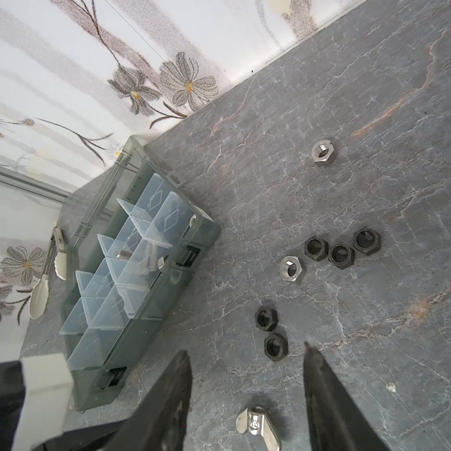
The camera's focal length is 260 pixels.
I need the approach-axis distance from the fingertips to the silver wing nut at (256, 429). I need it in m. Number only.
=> 0.063
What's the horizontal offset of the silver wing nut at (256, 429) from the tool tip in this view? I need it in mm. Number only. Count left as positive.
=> -11
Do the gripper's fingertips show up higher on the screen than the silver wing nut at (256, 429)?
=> yes
